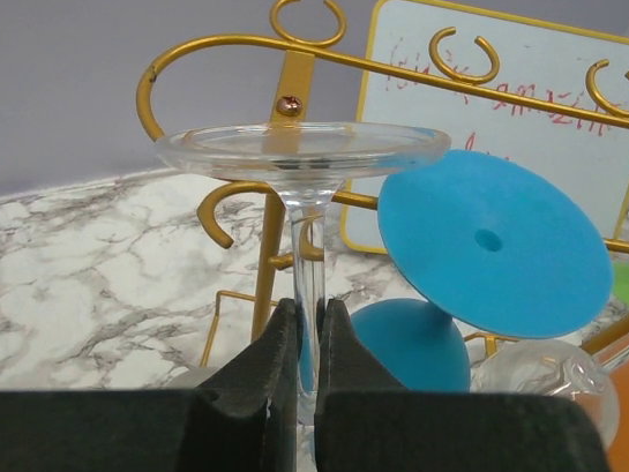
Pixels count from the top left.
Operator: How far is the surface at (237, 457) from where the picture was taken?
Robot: Around 0.049m
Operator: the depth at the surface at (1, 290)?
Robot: Around 0.461m
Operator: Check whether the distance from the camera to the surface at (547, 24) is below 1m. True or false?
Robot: True
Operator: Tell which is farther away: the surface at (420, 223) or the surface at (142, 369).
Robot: The surface at (142, 369)
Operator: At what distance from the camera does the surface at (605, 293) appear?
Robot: Around 0.127m
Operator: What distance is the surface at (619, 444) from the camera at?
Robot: Around 0.220m
